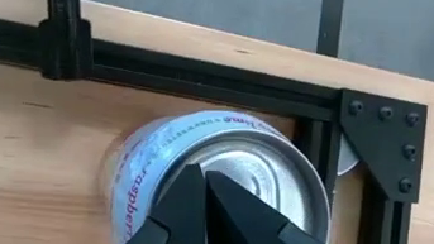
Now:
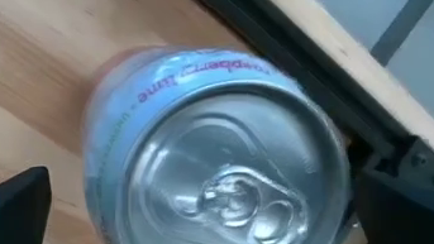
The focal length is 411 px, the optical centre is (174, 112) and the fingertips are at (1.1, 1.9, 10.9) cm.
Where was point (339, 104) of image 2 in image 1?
[262, 99]
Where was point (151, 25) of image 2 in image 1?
[72, 120]
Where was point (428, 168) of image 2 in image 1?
[368, 110]
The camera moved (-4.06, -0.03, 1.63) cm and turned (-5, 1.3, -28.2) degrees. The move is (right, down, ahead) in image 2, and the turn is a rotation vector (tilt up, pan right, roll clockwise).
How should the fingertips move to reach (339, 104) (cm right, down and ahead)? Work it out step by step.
Same point in image 1: (262, 99)
Lens distortion: small
Without the rotation = (262, 99) rotated by (5, -1.3, 28.2) degrees = (257, 105)
Disparity in x = 257 − 339 = -82 px
Pixels from centre = 257 − 174 = 83 px
Depth = (focal length × move right − pixels from centre × move ahead) / disparity = (411 × (-4.06) − 83 × 1.63) / (-82) = (-1668.66 − 135.29) / (-82) = -1803.95 / (-82) = 22.0 cm
Right of the camera = (x − centre x) × depth / focal length = (339 − 174) × 22.0 / 411 = 8.8 cm
Down from the camera = (y − centre y) × depth / focal length = (104 − 112) × 22.0 / 411 = -0.4 cm
Offset = (right, down, depth) − fingertips = (8.8, -0.4, 22.0) − (1.1, 1.9, 10.9) = (7.7, -2.3, 11.1) cm
Between the fingers? no
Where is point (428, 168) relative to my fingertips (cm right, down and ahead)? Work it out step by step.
Same point in image 1: (368, 110)
Lens distortion: small
Without the rotation = (368, 110) rotated by (5, -1.3, 28.2) degrees = (343, 164)
Disparity in x = 343 − 428 = -85 px
Pixels from centre = 343 − 174 = 169 px
Depth = (focal length × move right − pixels from centre × move ahead) / disparity = (411 × (-4.06) − 169 × 1.63) / (-85) = (-1668.66 − 275.47) / (-85) = -1944.13 / (-85) = 22.9 cm
Right of the camera = (x − centre x) × depth / focal length = (428 − 174) × 22.9 / 411 = 14.2 cm
Down from the camera = (y − centre y) × depth / focal length = (168 − 112) × 22.9 / 411 = 3.1 cm
Offset = (right, down, depth) − fingertips = (14.2, 3.1, 22.9) − (1.1, 1.9, 10.9) = (13.1, 1.2, 12.0) cm
Between the fingers? no
